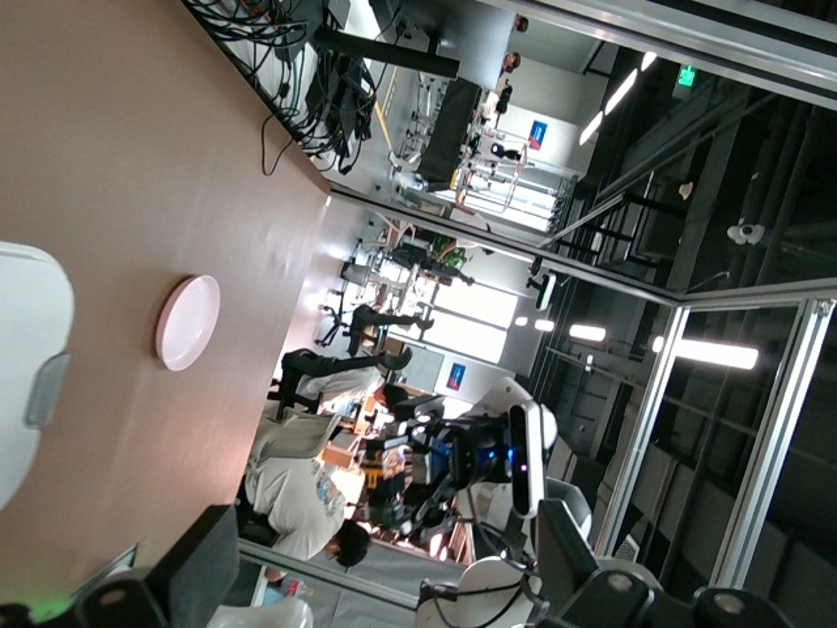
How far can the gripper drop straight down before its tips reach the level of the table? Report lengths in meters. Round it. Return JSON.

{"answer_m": 0.45}

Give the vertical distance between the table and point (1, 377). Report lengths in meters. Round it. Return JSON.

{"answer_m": 0.16}

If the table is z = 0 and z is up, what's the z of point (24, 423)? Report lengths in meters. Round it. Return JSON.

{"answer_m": 0.16}

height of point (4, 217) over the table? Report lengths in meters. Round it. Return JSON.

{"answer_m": 0.00}

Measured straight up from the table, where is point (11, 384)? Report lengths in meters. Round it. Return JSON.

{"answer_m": 0.16}

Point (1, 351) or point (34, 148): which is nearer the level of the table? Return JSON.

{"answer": "point (34, 148)"}

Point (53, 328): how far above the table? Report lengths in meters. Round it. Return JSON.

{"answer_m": 0.16}

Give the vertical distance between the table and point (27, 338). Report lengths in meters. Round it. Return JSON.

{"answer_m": 0.16}

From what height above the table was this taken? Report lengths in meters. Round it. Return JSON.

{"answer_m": 0.45}

